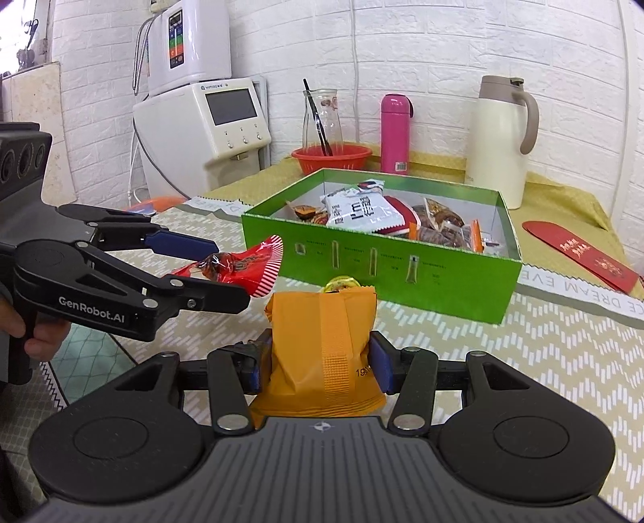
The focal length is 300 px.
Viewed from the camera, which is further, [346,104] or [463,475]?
[346,104]

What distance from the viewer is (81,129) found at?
27.67 inches

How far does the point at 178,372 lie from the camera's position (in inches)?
3.14

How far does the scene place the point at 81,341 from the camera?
0.230 metres

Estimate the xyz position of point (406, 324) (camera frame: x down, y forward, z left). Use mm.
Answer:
(56, 255, -74)

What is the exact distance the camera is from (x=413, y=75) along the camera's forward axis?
0.576 m

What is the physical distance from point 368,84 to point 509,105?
13.99 inches

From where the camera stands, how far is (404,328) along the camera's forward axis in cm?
25.0

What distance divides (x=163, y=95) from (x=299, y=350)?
0.888 m

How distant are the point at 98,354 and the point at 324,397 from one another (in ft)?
0.803

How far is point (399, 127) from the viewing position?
58.1 centimetres

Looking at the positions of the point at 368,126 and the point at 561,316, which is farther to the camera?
the point at 368,126

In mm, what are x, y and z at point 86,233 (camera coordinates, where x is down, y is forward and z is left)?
(-17, 141, 145)

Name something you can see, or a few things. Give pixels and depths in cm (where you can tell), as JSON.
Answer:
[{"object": "green box", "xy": [402, 265], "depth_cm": 25.4}, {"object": "small yellow round snack", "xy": [340, 283]}, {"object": "orange snack packet", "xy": [322, 354], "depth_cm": 12.0}, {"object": "white water dispenser", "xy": [201, 120]}, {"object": "red envelope", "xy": [580, 250], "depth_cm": 34.5}]

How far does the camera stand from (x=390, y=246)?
250 mm

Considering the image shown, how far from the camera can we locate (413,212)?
31.7 cm

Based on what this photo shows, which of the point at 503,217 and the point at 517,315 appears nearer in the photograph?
the point at 517,315

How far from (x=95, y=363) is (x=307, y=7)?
887 mm
